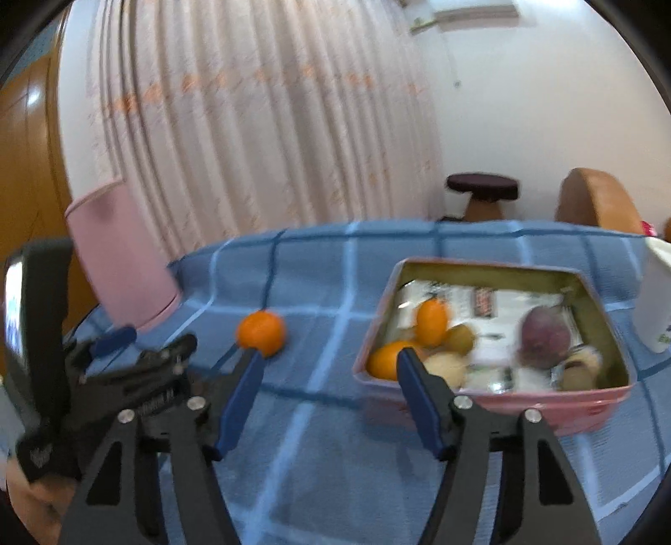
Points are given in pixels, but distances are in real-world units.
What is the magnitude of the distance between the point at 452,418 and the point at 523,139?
2500 mm

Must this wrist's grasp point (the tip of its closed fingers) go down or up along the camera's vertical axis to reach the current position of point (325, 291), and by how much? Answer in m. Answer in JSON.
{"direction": "up", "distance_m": 0.031}

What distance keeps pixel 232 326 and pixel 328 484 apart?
0.22 metres

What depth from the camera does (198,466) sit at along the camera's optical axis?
0.05 meters

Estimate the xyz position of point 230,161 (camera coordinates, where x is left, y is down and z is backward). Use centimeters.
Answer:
(41.9, -54.1, -95.8)

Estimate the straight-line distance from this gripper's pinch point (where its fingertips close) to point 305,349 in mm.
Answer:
109

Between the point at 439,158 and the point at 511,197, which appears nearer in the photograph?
the point at 511,197

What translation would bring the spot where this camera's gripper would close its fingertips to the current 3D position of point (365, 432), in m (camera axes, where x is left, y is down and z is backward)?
(-0.024, 0.061, -0.022)

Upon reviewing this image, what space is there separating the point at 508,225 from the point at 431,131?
2231 mm

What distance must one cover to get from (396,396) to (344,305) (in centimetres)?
15.3

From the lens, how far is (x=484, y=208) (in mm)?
1619

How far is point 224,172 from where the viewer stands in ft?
3.14

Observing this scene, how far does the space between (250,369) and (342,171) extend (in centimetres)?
141.6

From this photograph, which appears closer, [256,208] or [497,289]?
[497,289]

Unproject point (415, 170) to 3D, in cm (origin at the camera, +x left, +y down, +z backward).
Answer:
(-72.6, -96.1, -188.2)

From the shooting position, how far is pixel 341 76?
3.768 feet

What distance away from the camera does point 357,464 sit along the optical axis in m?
0.13

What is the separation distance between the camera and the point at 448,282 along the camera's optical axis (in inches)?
9.56

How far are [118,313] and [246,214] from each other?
0.88 meters

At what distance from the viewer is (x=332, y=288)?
298mm

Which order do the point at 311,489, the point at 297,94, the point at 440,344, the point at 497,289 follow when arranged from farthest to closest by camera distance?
1. the point at 297,94
2. the point at 497,289
3. the point at 440,344
4. the point at 311,489

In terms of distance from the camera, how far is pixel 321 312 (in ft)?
0.90

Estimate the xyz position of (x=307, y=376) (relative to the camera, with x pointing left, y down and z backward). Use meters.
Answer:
(0.017, 0.074, -0.204)

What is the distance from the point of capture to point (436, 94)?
1.74 meters

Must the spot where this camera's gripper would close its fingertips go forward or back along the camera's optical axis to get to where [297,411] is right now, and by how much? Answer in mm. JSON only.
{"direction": "forward", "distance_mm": 45}

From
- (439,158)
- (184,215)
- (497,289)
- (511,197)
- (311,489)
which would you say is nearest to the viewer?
(311,489)

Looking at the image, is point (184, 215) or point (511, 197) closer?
point (184, 215)
